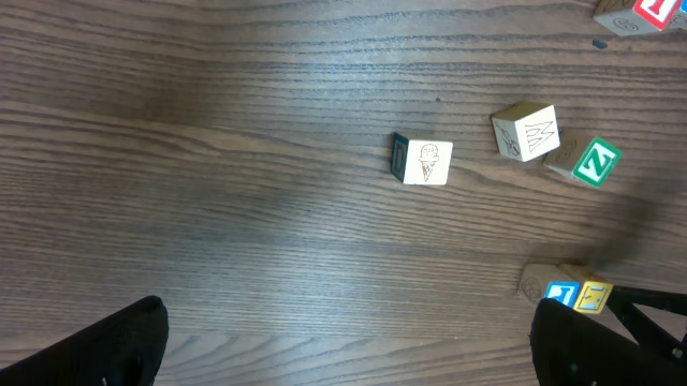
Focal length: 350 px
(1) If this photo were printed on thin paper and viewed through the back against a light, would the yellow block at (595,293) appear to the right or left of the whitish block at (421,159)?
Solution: left
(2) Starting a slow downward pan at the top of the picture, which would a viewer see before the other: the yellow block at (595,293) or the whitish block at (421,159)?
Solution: the whitish block
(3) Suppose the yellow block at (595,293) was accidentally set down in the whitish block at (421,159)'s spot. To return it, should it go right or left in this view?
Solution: right
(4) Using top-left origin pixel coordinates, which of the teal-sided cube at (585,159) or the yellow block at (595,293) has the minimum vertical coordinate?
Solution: the teal-sided cube
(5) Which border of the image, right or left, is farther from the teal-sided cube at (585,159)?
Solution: left
